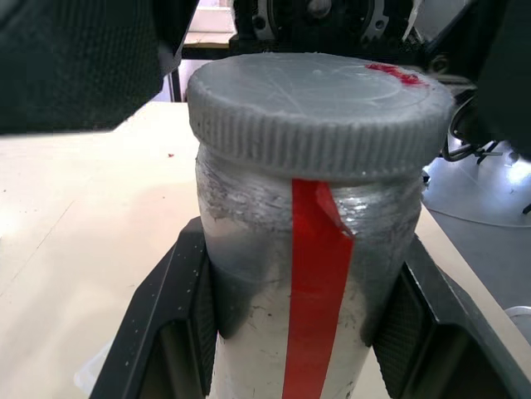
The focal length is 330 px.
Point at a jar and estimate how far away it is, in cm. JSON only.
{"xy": [308, 275], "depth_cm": 5.8}
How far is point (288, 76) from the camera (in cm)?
6.6
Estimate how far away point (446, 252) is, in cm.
30.6
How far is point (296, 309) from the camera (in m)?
0.061
